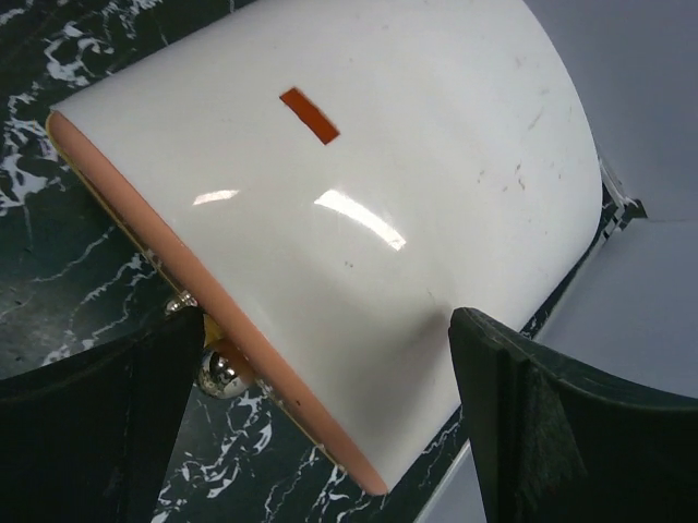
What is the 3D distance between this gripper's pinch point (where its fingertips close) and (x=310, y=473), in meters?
0.32

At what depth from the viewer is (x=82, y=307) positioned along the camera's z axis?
31.7 cm

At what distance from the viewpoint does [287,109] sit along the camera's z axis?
0.423ft

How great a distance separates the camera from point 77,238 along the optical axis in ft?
1.02

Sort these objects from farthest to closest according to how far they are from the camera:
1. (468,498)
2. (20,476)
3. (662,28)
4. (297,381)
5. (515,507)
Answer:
1. (468,498)
2. (662,28)
3. (297,381)
4. (515,507)
5. (20,476)

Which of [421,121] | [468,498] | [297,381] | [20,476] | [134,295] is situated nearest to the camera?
[20,476]

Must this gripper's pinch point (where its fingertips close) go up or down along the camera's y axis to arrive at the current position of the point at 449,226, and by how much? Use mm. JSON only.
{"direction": "up", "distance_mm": 30}

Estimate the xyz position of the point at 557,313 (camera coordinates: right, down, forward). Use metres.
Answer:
(0.286, 0.066, 0.586)

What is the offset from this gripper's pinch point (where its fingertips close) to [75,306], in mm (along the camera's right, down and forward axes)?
(-195, 14, 165)

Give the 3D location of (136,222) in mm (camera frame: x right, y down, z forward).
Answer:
(-56, -11, 112)

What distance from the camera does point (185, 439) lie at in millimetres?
359

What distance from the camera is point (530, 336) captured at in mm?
552

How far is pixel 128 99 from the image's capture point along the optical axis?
0.387 ft

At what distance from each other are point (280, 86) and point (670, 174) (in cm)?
60.8

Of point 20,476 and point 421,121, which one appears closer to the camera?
point 20,476

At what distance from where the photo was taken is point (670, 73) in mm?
452

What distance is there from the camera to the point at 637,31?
437 millimetres

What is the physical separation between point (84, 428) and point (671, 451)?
93 mm

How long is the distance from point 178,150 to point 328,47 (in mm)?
61

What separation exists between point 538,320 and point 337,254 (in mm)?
500

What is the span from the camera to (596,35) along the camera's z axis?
1.521ft

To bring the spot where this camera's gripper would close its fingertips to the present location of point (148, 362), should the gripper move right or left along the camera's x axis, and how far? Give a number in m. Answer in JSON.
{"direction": "left", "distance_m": 0.041}

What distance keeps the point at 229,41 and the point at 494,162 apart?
0.10 metres

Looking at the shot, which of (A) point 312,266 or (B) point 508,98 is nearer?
(A) point 312,266

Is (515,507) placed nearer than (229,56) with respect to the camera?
Yes

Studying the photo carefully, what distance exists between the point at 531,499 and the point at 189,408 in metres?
0.33

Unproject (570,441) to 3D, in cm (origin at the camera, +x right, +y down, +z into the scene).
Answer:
(3.8, 3.0, 7.2)
